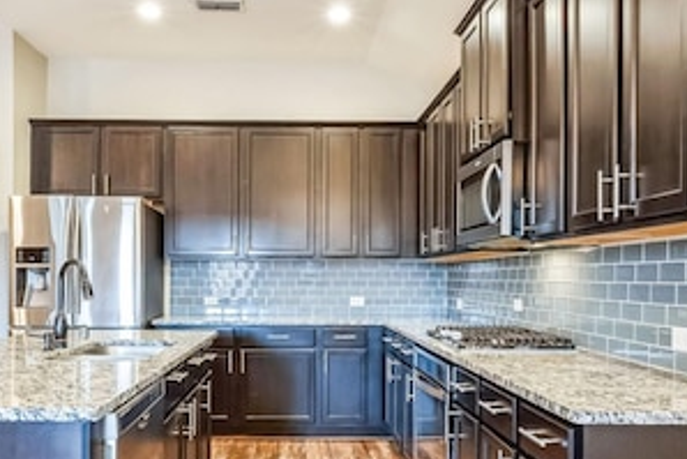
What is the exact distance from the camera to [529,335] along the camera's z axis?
10.9 ft

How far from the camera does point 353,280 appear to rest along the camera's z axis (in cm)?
566

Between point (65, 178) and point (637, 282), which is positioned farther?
point (65, 178)

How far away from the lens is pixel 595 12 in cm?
238

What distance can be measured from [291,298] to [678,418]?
13.5 feet

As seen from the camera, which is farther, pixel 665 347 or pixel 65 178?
pixel 65 178

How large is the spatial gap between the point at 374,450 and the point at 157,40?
336 centimetres

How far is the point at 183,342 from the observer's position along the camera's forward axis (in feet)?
10.5

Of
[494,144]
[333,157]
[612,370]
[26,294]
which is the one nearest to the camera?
[612,370]

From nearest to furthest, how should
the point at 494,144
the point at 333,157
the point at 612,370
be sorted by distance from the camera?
the point at 612,370
the point at 494,144
the point at 333,157

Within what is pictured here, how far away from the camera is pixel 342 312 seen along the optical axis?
564 cm

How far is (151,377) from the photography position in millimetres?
2057

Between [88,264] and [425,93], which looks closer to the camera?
[88,264]

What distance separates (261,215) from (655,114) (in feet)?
12.0

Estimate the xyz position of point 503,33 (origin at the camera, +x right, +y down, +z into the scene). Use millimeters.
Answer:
(689, -836, 3143)

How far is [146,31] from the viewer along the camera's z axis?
4.96 m

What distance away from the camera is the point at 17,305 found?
4.57m

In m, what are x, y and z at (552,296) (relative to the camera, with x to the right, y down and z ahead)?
(1.06, 0.36, 3.56)

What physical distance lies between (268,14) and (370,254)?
1.88m

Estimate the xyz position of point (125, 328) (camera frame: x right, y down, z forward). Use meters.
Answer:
(-1.50, 0.69, 4.61)

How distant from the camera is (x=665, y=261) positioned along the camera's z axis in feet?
8.32

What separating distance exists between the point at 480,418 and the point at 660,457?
877mm

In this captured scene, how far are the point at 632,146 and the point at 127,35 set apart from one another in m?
3.95
